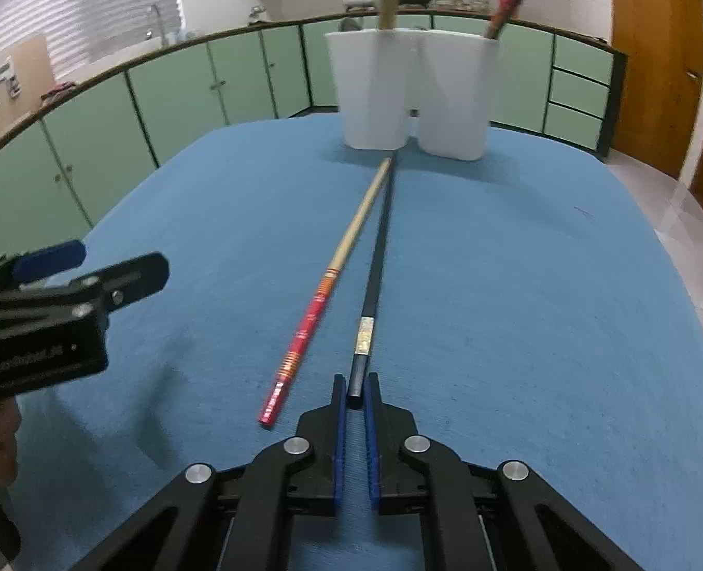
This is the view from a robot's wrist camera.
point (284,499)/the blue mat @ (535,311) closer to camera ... point (284,499)
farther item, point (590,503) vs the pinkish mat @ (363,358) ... pinkish mat not visible
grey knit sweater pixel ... not in the image
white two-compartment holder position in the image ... (378,96)
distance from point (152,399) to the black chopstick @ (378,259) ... 5.6 inches
